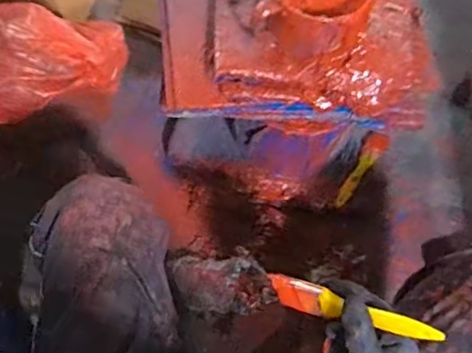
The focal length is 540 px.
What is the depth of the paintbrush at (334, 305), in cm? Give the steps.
Edges: (272, 287), (445, 338)
Real span across the view ≈ 17.2 cm
Span in the image = √((445 - 272)² + (338 - 287)²) = 180 px
Distance = focal length × real span / span in the image = 540 × 17.2 / 180 = 51.6 cm
